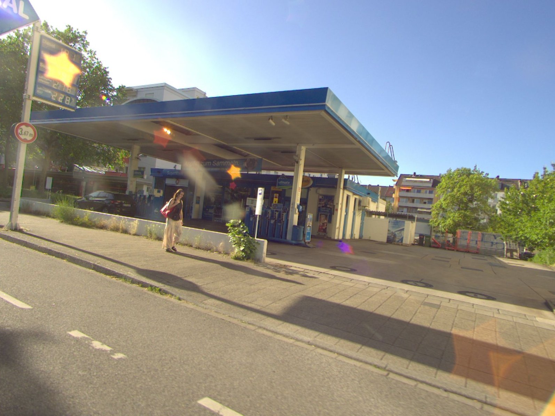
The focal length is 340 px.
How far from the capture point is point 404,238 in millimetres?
25838

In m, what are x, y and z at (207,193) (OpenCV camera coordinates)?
(-5.77, -1.14, 28.33)

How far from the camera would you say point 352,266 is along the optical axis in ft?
35.6

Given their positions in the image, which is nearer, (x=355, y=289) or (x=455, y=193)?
(x=355, y=289)

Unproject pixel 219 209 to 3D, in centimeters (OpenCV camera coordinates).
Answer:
(-458, 13, 2681)

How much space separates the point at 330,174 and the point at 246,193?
280 inches

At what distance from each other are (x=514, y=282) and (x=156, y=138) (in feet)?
58.4

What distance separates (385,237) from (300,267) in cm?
1869

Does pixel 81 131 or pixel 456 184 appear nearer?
pixel 81 131

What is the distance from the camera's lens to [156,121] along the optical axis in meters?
14.8

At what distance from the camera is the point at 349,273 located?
9.49m

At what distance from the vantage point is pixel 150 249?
9509 millimetres

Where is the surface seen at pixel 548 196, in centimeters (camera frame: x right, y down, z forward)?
(1714, -67, 2183)

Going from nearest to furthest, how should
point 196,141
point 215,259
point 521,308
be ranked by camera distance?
point 521,308
point 215,259
point 196,141

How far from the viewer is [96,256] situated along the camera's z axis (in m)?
7.85

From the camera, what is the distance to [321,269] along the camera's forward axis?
31.3 ft

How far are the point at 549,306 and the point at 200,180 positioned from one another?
23.8 meters

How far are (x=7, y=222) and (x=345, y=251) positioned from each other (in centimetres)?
1325

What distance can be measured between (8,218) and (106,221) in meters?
3.85

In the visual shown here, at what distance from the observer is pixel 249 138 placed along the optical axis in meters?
16.4

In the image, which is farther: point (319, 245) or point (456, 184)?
point (456, 184)

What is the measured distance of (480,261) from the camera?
19019mm

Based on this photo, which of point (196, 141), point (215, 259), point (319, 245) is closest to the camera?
point (215, 259)
